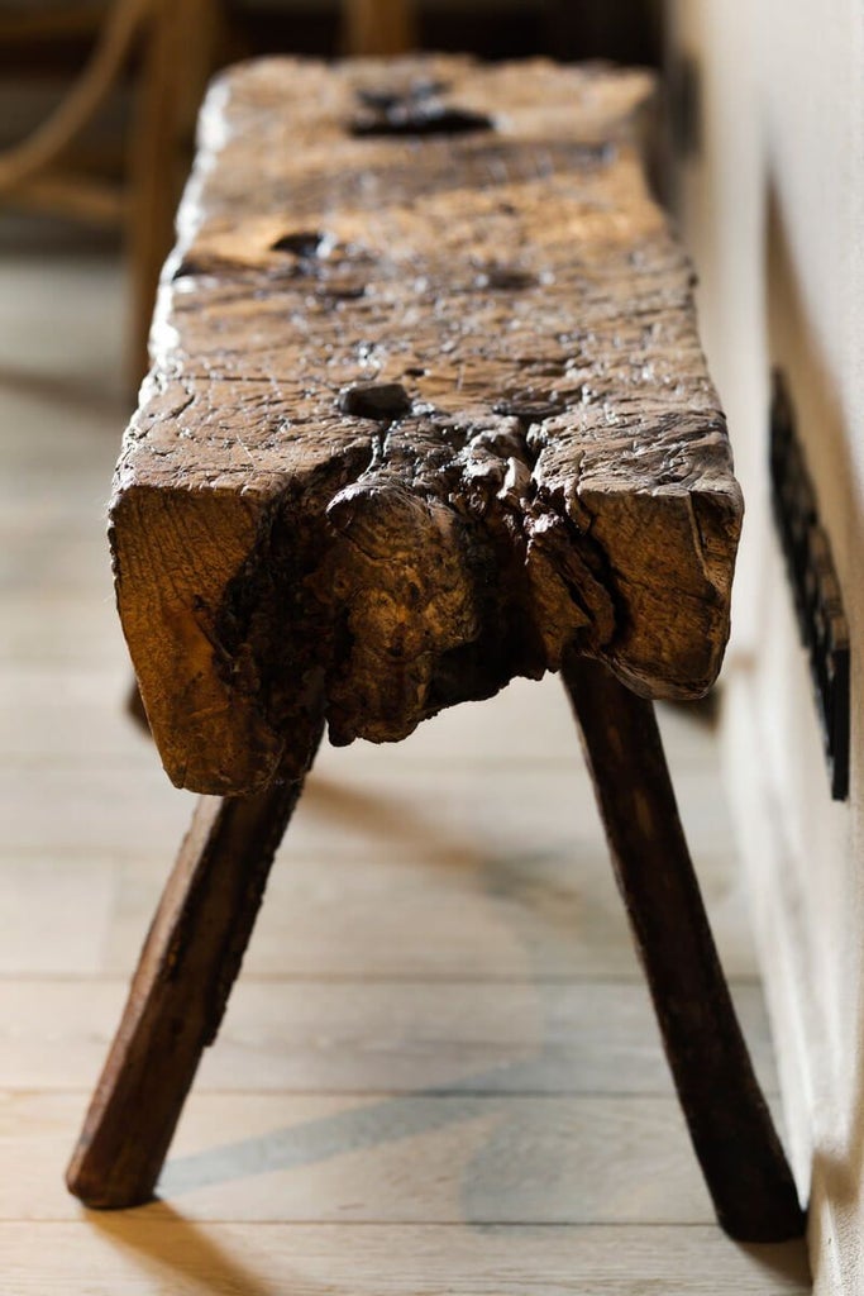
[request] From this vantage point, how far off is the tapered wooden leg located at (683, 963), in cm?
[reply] I'd estimate 138.1 cm.
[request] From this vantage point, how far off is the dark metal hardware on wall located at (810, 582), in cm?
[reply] I'd estimate 143.8 cm.
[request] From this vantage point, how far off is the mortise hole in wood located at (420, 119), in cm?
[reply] I'd estimate 180.6 cm.
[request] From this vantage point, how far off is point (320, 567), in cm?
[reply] I'd estimate 123.3 cm.
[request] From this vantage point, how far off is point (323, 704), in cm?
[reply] I'd estimate 128.2 cm.
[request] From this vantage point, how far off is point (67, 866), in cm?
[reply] I'd estimate 174.9 cm.
